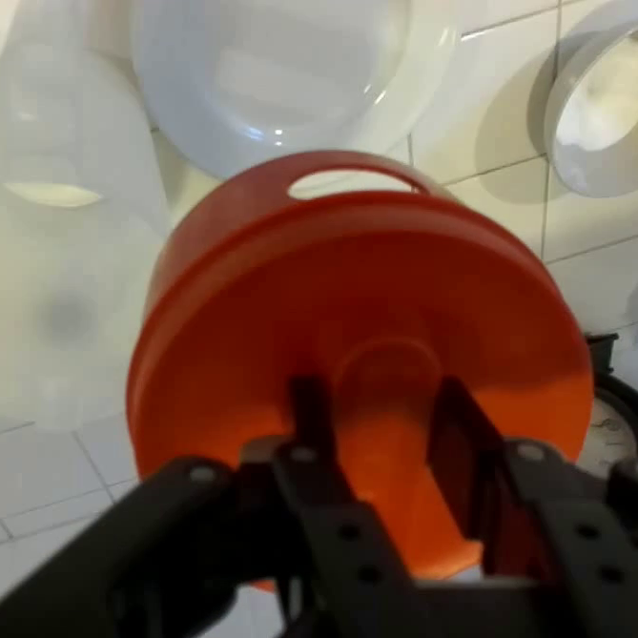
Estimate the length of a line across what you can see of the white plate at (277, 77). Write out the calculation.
Real span ~ 19.9 cm
Opposite edges: (142, 89), (435, 89)
Span in the image = 435 - 142 = 293 px
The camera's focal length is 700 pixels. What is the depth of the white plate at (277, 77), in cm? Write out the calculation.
Distance = focal length * real span / span in the image = 700 * 19.9 / 293 = 47.5 cm
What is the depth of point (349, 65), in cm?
46.7
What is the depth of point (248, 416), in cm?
16.7
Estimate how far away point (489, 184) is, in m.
0.562
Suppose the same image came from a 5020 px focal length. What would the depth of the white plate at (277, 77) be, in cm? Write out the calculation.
Distance = focal length * real span / span in the image = 5020 * 19.9 / 293 = 340.9 cm
